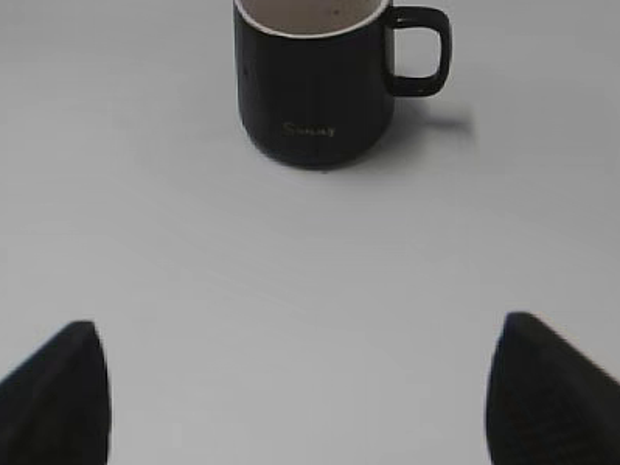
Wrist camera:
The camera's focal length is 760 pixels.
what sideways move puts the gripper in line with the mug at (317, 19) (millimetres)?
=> I'd say 16 mm right.
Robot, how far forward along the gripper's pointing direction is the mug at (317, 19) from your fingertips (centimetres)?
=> I'd say 34.5 cm.
